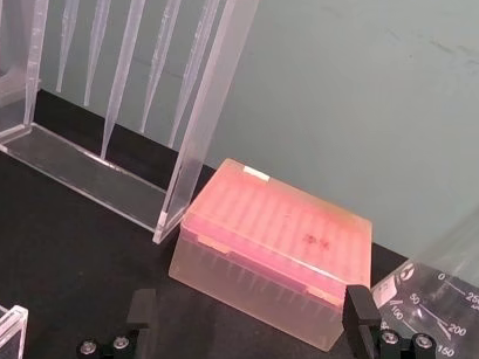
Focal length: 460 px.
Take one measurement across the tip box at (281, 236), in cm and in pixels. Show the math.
Physical span ≈ 9.4 cm
Endpoints: (246, 312), (303, 192)
Span in pixels = √((303 - 246)² + (312 - 192)²) = 133 px
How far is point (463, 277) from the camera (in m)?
0.263
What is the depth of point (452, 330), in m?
0.267
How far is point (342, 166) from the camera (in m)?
0.734
